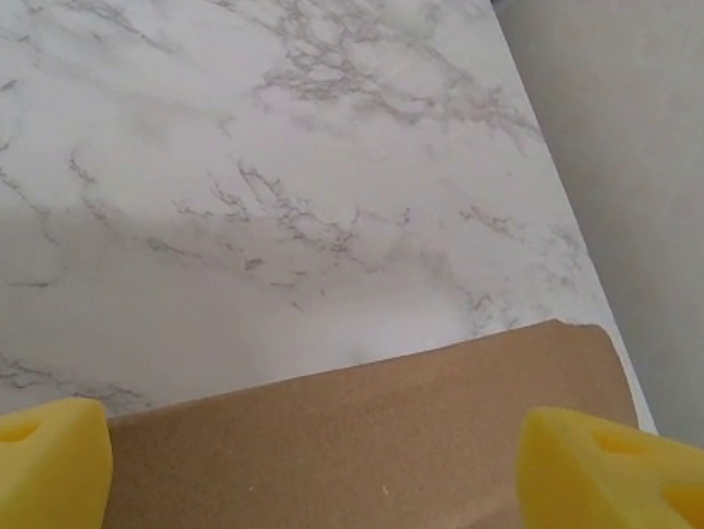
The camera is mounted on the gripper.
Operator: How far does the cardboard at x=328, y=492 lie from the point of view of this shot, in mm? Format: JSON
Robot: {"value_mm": 138}
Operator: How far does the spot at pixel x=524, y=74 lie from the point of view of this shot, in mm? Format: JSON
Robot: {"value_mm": 806}
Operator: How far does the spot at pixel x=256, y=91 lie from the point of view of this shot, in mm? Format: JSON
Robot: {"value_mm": 417}
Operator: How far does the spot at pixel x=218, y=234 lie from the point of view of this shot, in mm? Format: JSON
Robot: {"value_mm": 353}
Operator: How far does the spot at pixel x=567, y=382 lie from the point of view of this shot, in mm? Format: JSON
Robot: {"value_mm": 223}
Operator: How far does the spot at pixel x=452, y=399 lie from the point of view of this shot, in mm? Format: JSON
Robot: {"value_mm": 179}
